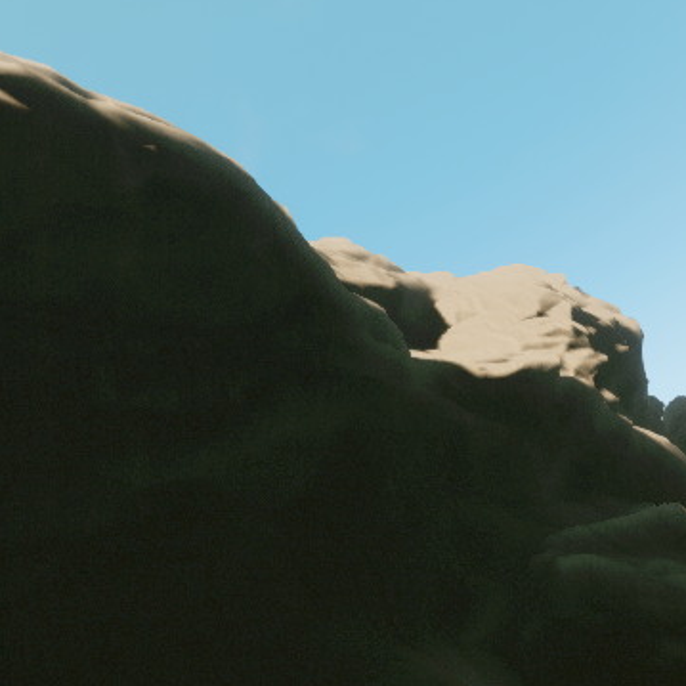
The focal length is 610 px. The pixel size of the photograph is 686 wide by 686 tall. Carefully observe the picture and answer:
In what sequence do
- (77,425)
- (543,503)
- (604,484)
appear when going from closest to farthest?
(77,425), (543,503), (604,484)

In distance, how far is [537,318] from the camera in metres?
55.6

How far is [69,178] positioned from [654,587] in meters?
27.1

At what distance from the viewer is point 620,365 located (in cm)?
5695

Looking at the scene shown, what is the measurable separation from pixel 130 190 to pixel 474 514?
844 inches

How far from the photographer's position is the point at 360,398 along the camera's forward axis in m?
28.7

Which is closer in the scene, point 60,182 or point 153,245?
point 60,182

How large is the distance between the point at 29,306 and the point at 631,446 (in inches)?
1579

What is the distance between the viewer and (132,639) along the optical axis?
658 inches

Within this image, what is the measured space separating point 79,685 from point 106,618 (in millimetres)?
1835

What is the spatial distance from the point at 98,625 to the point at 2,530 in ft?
11.9

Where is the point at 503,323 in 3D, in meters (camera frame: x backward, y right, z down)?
(-56.46, 15.04, -1.78)

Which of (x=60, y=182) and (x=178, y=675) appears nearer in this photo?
(x=178, y=675)

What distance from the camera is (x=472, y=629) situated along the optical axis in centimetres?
2538

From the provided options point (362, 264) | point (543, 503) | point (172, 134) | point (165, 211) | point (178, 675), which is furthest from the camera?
point (362, 264)

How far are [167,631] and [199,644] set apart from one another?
1.01m

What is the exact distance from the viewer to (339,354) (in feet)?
92.5

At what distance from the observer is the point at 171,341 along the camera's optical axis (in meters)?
23.9

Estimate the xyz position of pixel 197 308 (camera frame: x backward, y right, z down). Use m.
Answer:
(-26.16, -6.11, -1.46)

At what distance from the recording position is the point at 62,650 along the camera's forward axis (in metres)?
15.5

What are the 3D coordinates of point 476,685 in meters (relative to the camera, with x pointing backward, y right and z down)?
(-20.33, 4.49, 11.41)

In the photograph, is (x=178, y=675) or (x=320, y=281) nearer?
(x=178, y=675)

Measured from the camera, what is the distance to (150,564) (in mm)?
17974
